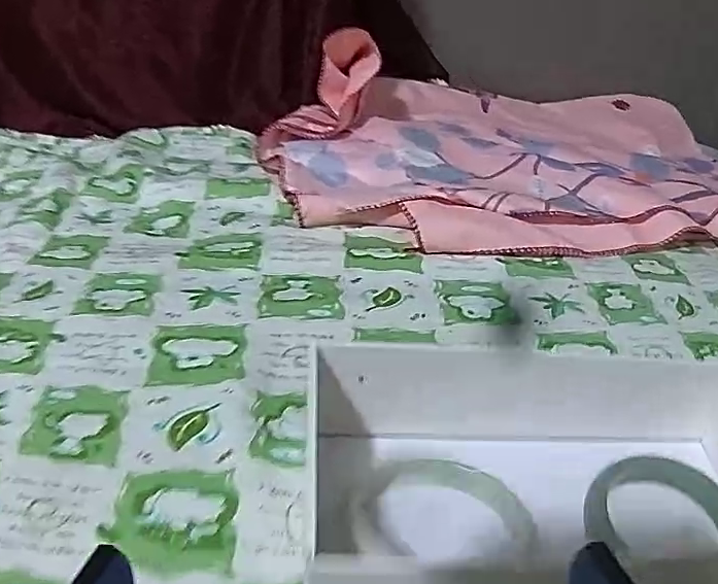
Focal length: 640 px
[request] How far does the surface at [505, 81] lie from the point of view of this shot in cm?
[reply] 75.9 cm
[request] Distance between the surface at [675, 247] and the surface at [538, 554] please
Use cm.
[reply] 32.2 cm
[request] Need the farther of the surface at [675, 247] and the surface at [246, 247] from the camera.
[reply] The surface at [675, 247]
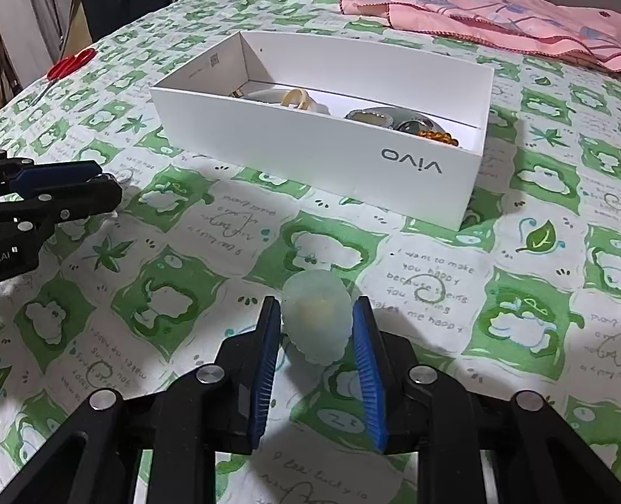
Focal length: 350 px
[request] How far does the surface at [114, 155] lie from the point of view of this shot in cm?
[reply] 21.6 cm
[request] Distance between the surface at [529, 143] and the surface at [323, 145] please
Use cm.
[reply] 14.0 cm
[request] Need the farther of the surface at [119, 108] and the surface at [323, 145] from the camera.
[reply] The surface at [119, 108]
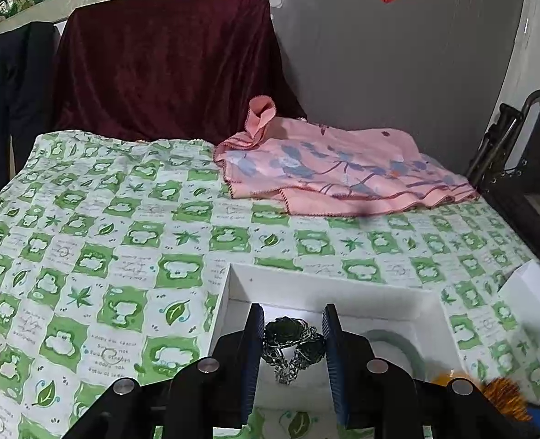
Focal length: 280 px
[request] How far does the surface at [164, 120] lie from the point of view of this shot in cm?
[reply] 48.3 cm
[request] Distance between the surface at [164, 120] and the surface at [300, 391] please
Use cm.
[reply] 48.9 cm
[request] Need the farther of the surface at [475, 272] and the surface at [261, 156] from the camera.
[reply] The surface at [261, 156]
